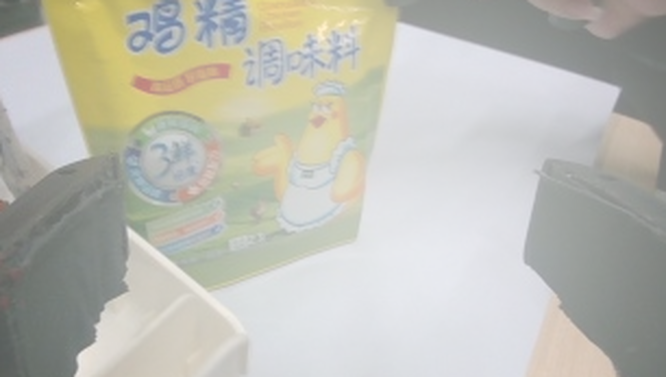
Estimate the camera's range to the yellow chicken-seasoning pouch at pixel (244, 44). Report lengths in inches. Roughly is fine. ~7 inches
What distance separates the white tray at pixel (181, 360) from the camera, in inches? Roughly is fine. ~7 inches
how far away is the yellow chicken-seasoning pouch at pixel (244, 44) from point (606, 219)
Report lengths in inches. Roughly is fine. ~6 inches
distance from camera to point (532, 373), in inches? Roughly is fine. ~9 inches
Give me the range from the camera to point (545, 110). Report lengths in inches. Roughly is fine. ~17 inches
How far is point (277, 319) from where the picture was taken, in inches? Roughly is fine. ~9 inches
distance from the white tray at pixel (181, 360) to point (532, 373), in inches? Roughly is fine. ~6 inches
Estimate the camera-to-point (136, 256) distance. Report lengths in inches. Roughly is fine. ~8 inches
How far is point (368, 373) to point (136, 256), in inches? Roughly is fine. ~5 inches
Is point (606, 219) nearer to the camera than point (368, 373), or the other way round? point (606, 219)
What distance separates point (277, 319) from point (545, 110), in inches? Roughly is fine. ~13 inches
